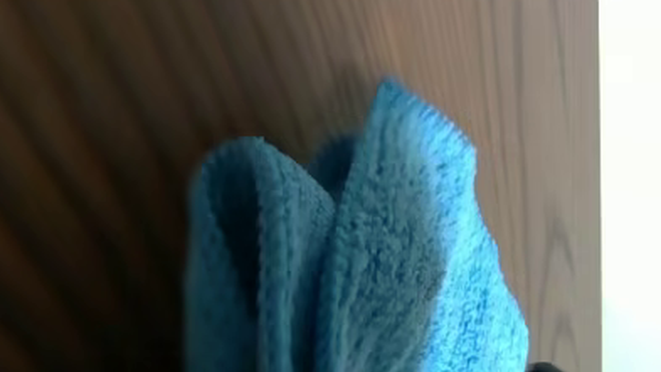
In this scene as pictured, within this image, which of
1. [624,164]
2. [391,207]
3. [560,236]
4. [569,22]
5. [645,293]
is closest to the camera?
[391,207]

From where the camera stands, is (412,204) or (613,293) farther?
(613,293)

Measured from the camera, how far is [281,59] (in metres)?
0.134

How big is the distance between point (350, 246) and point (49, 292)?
0.055 m

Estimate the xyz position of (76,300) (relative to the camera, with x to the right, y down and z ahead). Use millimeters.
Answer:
(-48, 21, 100)

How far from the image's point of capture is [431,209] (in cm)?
13.3

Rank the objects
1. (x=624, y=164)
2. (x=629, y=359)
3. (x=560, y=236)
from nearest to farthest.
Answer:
(x=560, y=236)
(x=624, y=164)
(x=629, y=359)

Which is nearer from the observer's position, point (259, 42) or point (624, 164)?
point (259, 42)

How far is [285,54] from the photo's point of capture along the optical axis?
135 mm

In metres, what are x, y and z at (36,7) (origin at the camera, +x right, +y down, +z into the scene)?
(-0.048, -0.029, 0.088)

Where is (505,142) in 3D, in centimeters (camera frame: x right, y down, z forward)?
(8.1, -2.0, 25.7)

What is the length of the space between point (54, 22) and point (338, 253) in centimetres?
6.3

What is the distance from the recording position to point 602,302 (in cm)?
49.0

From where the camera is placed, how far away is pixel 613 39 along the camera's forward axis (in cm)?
36.2

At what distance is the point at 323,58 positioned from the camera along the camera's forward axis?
147mm

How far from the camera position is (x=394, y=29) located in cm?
17.1

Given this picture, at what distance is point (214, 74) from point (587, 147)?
31.7 cm

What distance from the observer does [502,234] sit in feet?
0.884

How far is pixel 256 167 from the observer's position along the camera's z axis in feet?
0.314

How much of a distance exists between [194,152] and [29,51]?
38 mm

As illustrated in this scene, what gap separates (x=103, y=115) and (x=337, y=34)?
7.2 centimetres

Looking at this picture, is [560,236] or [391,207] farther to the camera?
[560,236]
